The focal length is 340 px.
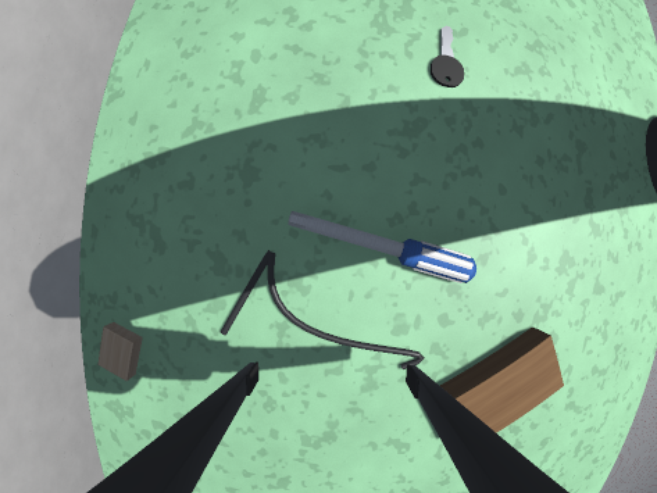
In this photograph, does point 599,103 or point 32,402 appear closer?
point 599,103

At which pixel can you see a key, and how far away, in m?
(446, 63), 0.188 m

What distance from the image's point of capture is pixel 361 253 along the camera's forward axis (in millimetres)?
197

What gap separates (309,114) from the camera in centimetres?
19.2

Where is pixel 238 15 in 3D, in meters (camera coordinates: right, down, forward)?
(-0.062, -0.157, 0.188)

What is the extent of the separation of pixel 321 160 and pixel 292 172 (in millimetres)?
19

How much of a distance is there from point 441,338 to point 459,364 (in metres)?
0.024

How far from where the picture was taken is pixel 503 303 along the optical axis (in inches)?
7.85

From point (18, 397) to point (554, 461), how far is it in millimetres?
774

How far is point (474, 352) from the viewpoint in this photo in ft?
0.658

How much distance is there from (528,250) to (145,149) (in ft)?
0.856

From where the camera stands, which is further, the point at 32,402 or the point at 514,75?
the point at 32,402

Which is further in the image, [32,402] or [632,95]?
[32,402]

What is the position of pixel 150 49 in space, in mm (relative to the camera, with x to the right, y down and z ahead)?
(-126, -139, 188)

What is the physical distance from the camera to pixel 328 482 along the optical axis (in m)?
0.205

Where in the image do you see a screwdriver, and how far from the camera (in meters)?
(406, 252), 0.182 meters

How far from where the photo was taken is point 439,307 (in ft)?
0.652

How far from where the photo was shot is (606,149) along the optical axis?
195 mm

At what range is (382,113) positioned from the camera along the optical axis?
0.632 feet

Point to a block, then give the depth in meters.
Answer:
[510,379], 0.178 meters
